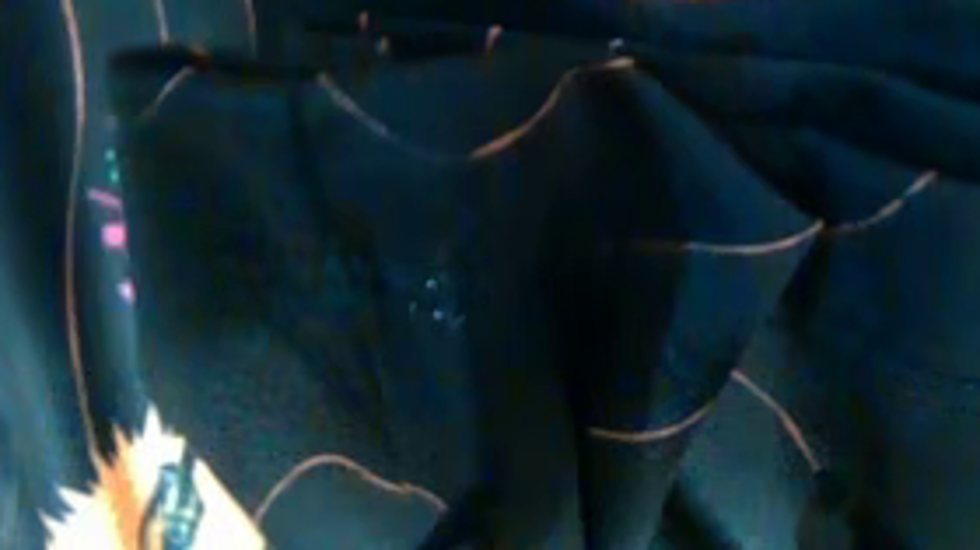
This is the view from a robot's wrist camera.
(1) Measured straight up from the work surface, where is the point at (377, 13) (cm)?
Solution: Relative to the work surface, the height of the point at (377, 13) is 0.0 centimetres.
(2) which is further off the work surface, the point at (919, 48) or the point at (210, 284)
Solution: The one that's higher is the point at (210, 284).
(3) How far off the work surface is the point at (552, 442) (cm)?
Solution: Measured up from the work surface, the point at (552, 442) is at 1.9 centimetres.
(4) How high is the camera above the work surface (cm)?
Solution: The lens's height over the work surface is 9.4 centimetres.
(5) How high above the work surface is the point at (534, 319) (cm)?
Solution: Measured up from the work surface, the point at (534, 319) is at 1.9 centimetres.
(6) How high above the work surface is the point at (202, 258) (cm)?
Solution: The point at (202, 258) is 2.8 centimetres above the work surface.
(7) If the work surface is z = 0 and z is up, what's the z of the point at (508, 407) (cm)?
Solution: Relative to the work surface, the height of the point at (508, 407) is 2.2 centimetres.
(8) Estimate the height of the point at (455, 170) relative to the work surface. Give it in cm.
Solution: Measured up from the work surface, the point at (455, 170) is at 2.3 centimetres.
